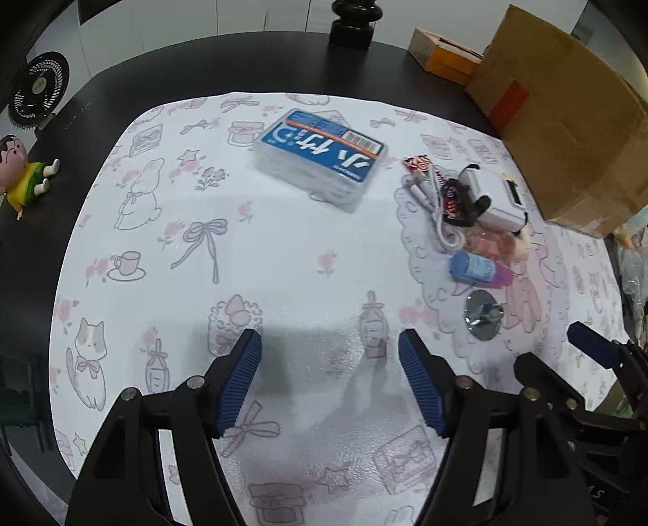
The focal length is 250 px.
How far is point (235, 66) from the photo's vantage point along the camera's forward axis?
0.781ft

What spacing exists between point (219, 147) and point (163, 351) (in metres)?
0.159

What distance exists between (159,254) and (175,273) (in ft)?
0.065

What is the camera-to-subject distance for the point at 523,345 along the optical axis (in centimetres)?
14.8

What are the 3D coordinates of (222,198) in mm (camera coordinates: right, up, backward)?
(-72, 47, -156)

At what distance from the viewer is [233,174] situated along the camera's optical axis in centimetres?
16.4

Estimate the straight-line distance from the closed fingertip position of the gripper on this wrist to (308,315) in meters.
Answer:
0.015

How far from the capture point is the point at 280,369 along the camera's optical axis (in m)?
0.123

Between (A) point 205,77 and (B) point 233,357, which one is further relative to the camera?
(A) point 205,77

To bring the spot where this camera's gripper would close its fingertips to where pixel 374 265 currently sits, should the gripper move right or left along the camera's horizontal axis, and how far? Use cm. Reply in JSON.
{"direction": "right", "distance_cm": 2.9}

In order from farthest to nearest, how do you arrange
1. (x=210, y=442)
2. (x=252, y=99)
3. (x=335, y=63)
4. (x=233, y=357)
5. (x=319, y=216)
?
1. (x=335, y=63)
2. (x=252, y=99)
3. (x=319, y=216)
4. (x=233, y=357)
5. (x=210, y=442)

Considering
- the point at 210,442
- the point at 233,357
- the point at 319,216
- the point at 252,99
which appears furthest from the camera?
the point at 252,99

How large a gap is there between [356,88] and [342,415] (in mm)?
321

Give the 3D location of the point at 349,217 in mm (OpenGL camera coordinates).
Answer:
(14, 33, -164)

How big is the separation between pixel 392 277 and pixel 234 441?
13.5 centimetres

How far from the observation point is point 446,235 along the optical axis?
0.545ft

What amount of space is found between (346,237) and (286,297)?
0.054 meters

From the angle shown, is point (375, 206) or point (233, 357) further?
point (375, 206)

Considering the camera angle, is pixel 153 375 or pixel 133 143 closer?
pixel 153 375

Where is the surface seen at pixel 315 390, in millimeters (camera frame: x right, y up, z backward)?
(-7, -65, -121)

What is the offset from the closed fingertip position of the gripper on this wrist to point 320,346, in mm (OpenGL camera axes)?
(-4, -8, 0)

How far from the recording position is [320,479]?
0.330 ft

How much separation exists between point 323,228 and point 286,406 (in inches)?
4.29

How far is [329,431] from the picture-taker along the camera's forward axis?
113 mm

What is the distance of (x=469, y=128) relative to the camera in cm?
25.3

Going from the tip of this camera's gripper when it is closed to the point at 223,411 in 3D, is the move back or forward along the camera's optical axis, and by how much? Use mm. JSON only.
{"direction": "back", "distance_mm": 69}

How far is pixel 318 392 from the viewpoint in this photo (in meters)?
0.121
